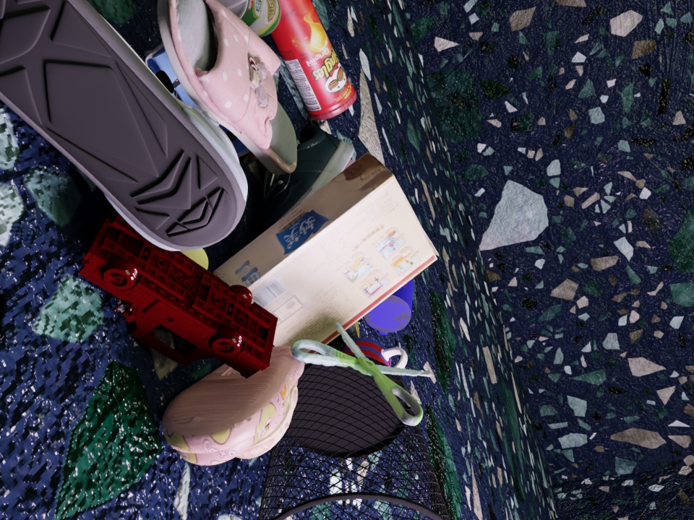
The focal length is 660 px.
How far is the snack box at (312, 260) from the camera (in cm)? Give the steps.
Opposite edges: (255, 303), (401, 189)
Real span across the view: about 20.1 cm
Span in pixels = sqrt((401 - 255)^2 + (303 - 189)^2) = 185 px
Depth = focal length * real span / span in pixels = 660 * 20.1 / 185 = 71.7 cm
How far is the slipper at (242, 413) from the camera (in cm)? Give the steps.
Opposite edges: (172, 447), (304, 364)
Real span across the view: about 14.0 cm
Span in pixels = sqrt((304 - 172)^2 + (447 - 364)^2) = 156 px
Depth = focal length * real span / span in pixels = 660 * 14.0 / 156 = 59.2 cm
